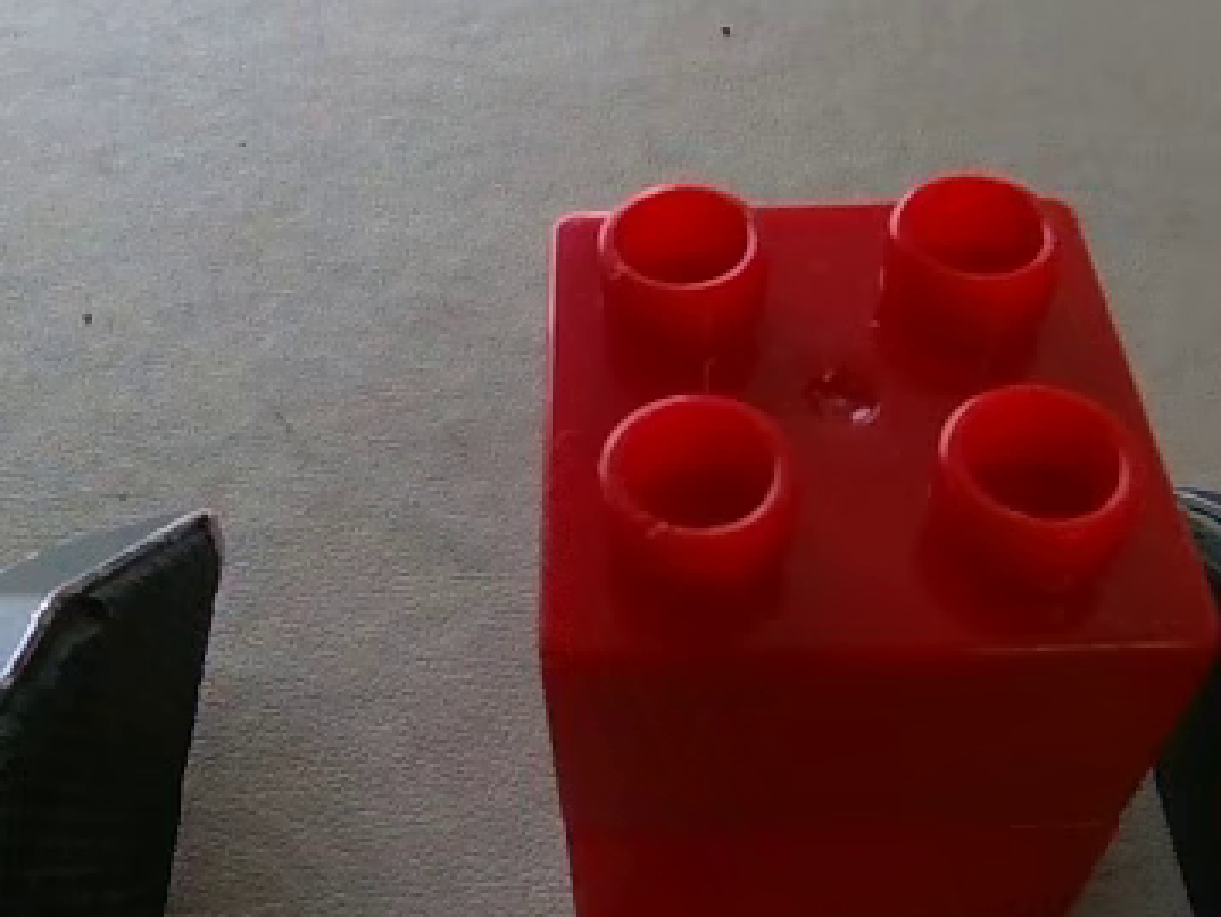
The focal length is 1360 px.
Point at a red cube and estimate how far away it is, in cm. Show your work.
Position in the image: (881, 622)
Edges: (545, 566), (1196, 555)
Apparent span = sqrt((1196 - 545)^2 + (566 - 555)^2) = 651 px
Real span: about 3.2 cm
Depth = focal length * real span / apparent span = 1360 * 3.2 / 651 = 6.7 cm
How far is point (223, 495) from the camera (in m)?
0.113
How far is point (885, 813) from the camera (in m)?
0.074
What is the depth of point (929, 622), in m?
0.065
